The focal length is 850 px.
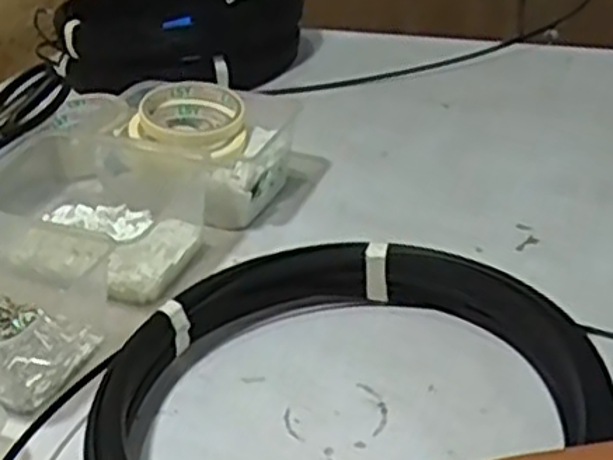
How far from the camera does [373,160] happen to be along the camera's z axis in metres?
0.771

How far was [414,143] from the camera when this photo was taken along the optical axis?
2.566 ft

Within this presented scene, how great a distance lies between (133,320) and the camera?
598 millimetres

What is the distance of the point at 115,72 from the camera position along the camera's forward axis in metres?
0.904

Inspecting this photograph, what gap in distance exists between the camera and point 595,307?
22.90 inches

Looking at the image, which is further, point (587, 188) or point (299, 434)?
point (587, 188)

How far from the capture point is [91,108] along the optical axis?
81.5 cm

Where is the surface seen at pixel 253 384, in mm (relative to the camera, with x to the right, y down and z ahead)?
(-33, 97, 528)

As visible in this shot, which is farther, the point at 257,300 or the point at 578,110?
the point at 578,110

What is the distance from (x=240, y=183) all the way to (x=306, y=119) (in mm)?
163

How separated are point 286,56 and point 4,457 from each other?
0.599 meters

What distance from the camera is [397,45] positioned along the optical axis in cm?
102.0

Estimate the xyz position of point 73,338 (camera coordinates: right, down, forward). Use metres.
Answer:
(-0.158, 0.074, 0.568)

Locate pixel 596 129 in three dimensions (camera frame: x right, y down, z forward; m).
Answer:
(0.260, -0.090, 0.773)

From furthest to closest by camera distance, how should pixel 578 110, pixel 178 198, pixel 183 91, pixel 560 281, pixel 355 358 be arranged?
1. pixel 578 110
2. pixel 183 91
3. pixel 178 198
4. pixel 560 281
5. pixel 355 358

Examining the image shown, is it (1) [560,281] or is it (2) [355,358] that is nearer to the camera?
(2) [355,358]

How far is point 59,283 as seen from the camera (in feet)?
2.054

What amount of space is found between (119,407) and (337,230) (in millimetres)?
273

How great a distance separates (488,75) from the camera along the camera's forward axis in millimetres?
910

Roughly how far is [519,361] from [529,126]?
35.0 cm

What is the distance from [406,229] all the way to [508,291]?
0.159 m

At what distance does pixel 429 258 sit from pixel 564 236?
0.140 meters

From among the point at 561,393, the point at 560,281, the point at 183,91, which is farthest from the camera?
the point at 183,91
